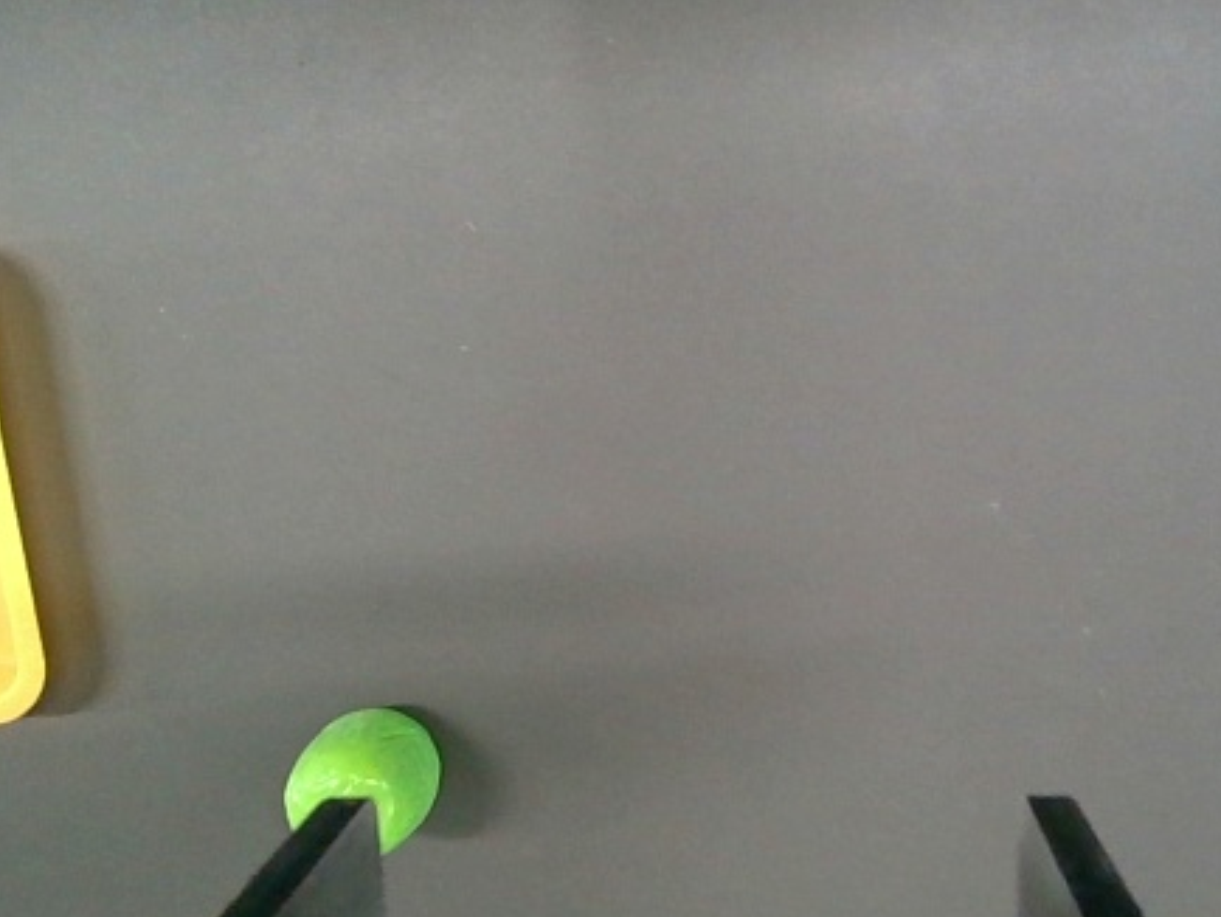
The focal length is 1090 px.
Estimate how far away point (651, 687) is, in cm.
60.7
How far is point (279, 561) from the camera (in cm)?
60.2
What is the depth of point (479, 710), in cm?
61.4
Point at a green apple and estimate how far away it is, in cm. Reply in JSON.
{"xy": [364, 769], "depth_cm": 55.9}
